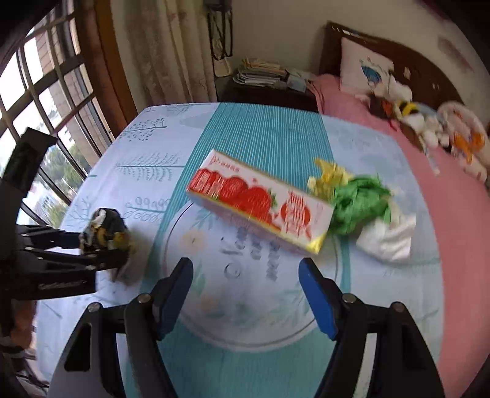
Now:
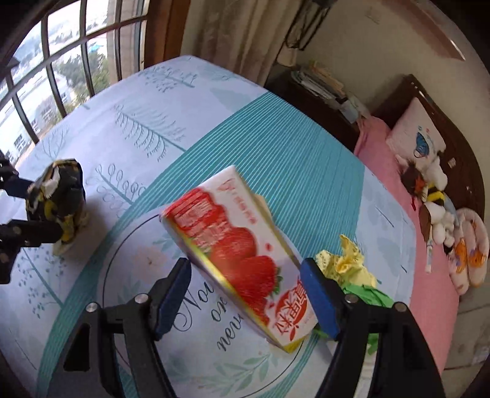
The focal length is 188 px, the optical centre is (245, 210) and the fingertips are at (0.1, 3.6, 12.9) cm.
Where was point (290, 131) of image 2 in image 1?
[250, 120]
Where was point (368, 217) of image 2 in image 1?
[342, 146]
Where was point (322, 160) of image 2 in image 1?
[283, 126]
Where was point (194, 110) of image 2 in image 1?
[176, 140]
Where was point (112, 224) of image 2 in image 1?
[156, 230]
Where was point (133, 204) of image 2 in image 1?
[166, 211]
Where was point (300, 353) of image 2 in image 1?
[339, 260]
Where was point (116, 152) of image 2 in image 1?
[136, 189]
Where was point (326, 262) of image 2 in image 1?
[314, 183]
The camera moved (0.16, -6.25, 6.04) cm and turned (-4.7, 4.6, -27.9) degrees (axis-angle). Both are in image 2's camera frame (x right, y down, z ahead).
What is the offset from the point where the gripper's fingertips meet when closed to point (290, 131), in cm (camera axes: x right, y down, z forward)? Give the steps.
Match in image 1: (250, 120)
Lens distortion: too large to triangulate
Estimated depth ≈ 26.5 cm
Right of the camera ≈ 6.9 cm
Down from the camera ≈ -12.1 cm
Offset = (right, down, depth) - fingertips = (6.9, -12.1, 26.5) - (0.1, 3.6, 12.9) = (6.8, -15.7, 13.6) cm
Would closing now pinch that exact spot? no
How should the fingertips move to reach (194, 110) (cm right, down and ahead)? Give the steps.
Match in image 1: (176, 140)
Lens distortion: significant, but it mostly cancels in the depth
Without the rotation = (176, 140) rotated by (4.7, -4.6, 27.9) degrees = (204, 90)
Disparity in y = 90 - 110 = -20 px
Pixels from centre = 90 - 210 = -120 px
Depth = (focal length × move down - pixels from centre × move ahead) / disparity = (188 × (-6.25) - (-120) × 6.04) / (-20) = (-1175 - (-724.8)) / (-20) = -450.2 / (-20) = 22.5 cm
Right of the camera ≈ -7.0 cm
Down from the camera ≈ -13.8 cm
Offset = (right, down, depth) - fingertips = (-7.0, -13.8, 22.5) - (0.1, 3.6, 12.9) = (-7.1, -17.4, 9.6) cm
Would closing now pinch that exact spot? no
